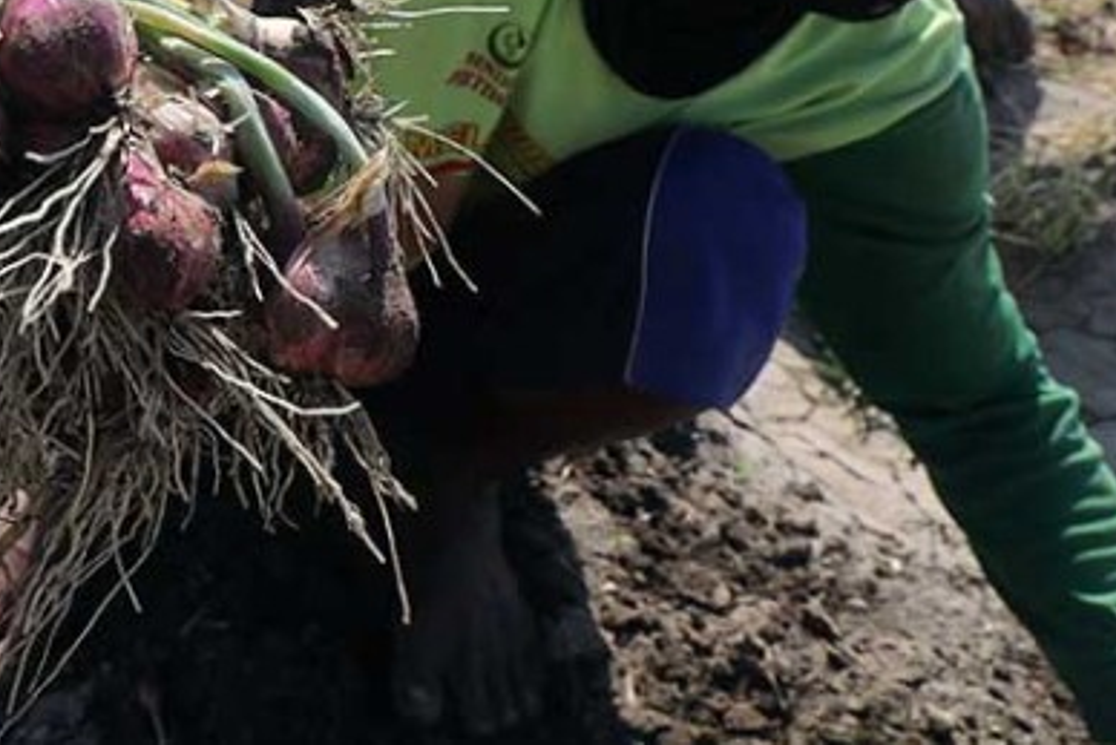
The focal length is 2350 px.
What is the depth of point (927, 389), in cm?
143.3
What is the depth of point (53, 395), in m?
0.991
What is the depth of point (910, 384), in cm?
144.1
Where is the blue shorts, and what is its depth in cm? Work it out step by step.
Location: (625, 271)
Edge pixels: (421, 326), (806, 225)
Apparent size = √((806 − 421)² + (326 − 225)²) = 398 px
True size ≈ 23.6 cm
Depth = focal length × true size ÷ apparent size = 2350 × 23.6 ÷ 398 = 139.3 cm
